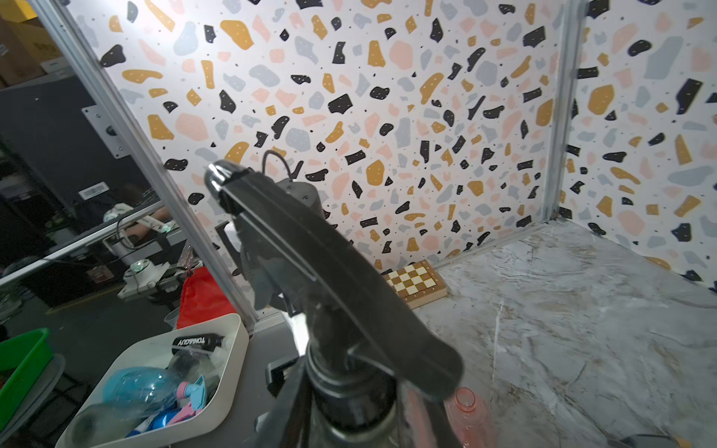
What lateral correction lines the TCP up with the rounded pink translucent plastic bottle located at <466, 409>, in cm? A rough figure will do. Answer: right: 16 cm
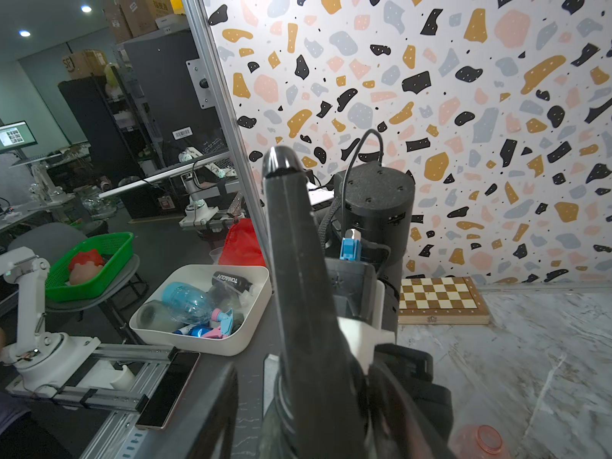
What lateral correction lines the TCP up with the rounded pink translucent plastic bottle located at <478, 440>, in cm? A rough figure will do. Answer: right: 22 cm
